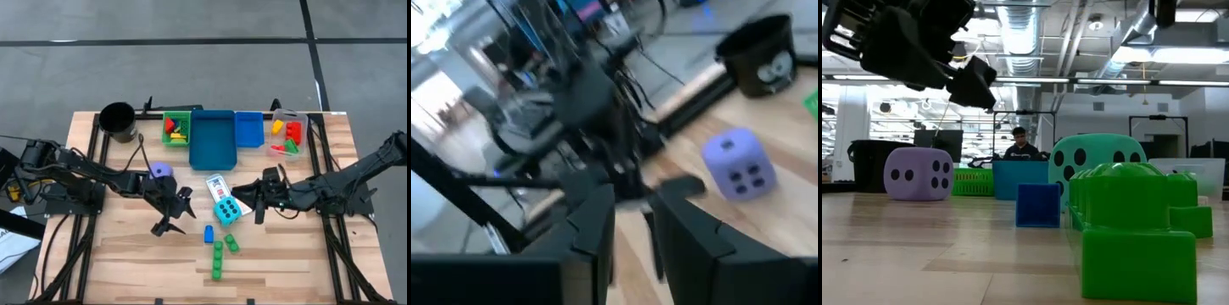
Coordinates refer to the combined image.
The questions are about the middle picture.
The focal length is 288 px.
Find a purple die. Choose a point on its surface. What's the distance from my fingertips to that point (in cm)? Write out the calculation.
Where the fingertips would meet: pixel (634, 196), depth ≈ 10.9 cm
Purple die: pixel (737, 166), depth ≈ 39.5 cm
Ahead = object depth − fingertip depth = 39.5 − 10.9 = 28.6 cm
Right of the fingertips ≈ 17.1 cm
Down from the fingertips ≈ 0.8 cm
Distance = √(ahead² + right² + down²) = √(28.6² + 17.1² + 0.8²) = 33.3 cm
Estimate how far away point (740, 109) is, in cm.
60.2
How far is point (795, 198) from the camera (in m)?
0.387
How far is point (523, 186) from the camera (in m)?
0.614
